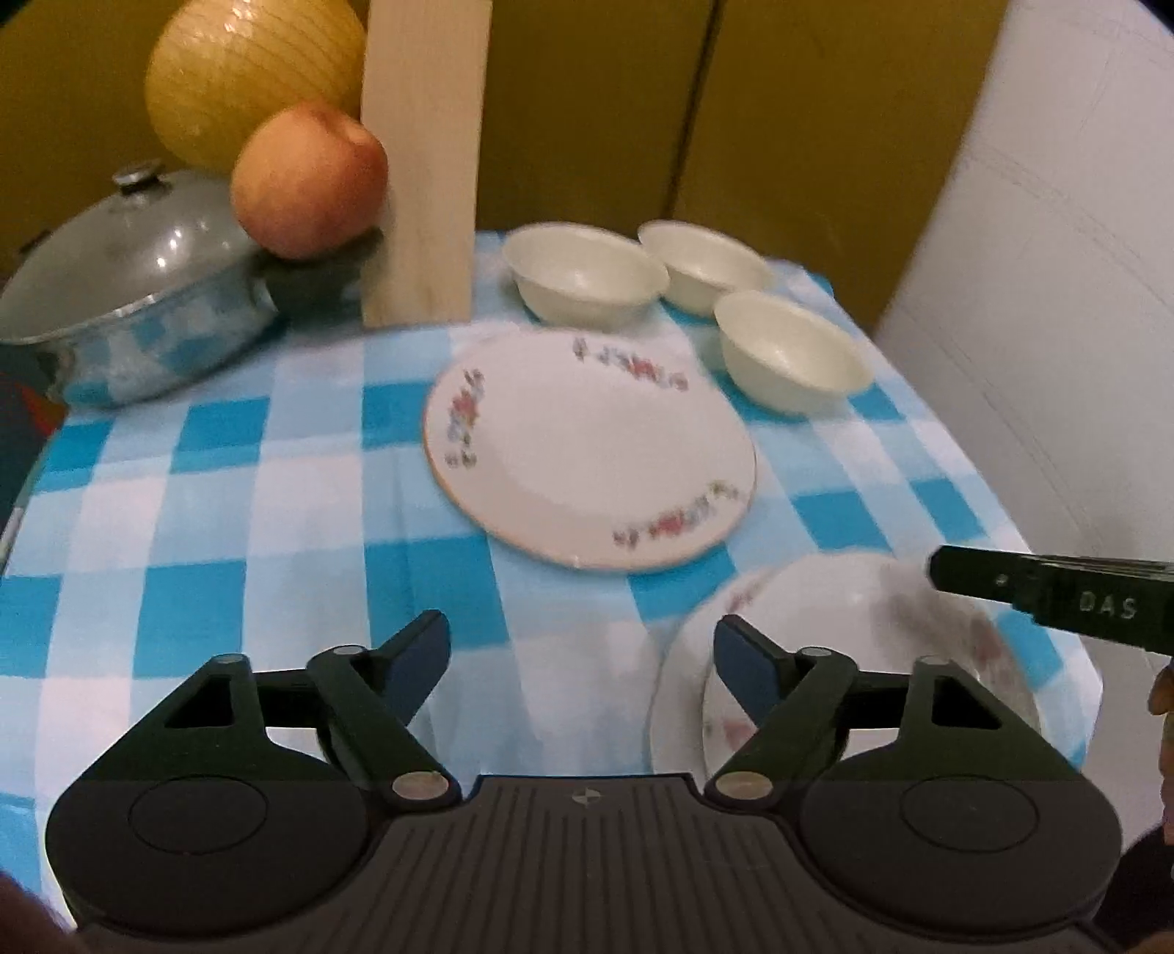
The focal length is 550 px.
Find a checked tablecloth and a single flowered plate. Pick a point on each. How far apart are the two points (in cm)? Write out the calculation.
Checked tablecloth: pixel (221, 470), depth ≈ 23.3 cm
Single flowered plate: pixel (588, 456), depth ≈ 27.7 cm
Offset across the image ≈ 18.4 cm
Depth offset = 27.7 − 23.3 = 4.4 cm
Distance = √(offset across the image² + depth offset²) = √(18.4² + 4.4²) = 18.9 cm
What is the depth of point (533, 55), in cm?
33.8
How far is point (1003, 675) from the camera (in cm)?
20.3
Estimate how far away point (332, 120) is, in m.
0.20
